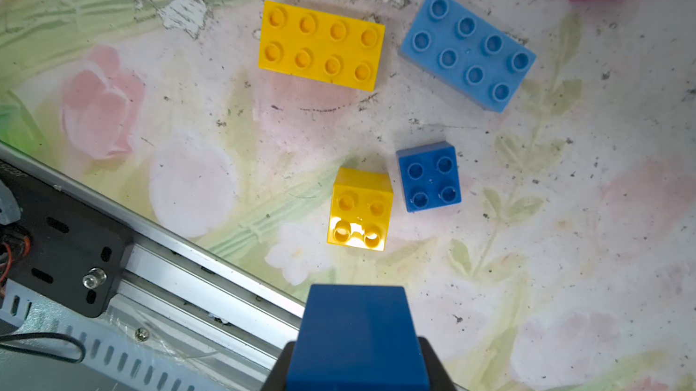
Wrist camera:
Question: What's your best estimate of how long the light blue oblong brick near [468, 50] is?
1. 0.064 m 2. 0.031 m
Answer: 1.

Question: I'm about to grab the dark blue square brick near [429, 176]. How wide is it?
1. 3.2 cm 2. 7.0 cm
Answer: 1.

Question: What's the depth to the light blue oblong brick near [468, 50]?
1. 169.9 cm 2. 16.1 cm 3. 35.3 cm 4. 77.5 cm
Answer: 2.

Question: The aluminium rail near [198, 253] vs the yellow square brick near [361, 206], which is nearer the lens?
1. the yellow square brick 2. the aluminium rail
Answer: 1.

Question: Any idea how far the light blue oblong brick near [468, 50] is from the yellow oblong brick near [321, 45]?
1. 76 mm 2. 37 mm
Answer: 1.

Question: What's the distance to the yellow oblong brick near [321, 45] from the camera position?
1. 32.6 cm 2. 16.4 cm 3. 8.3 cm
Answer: 2.

